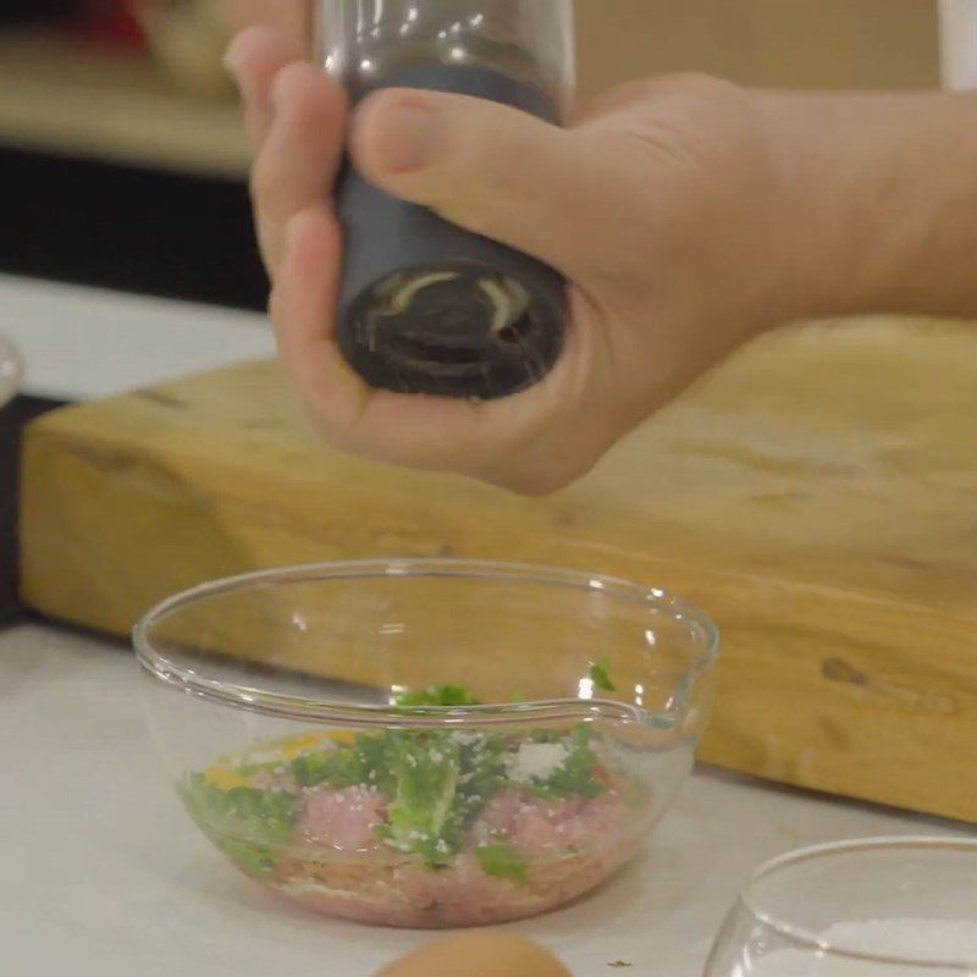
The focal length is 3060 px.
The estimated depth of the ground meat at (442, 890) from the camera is 74.4 cm.
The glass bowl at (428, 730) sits 73.7 cm from the camera.
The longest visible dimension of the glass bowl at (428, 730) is 13.8 cm.
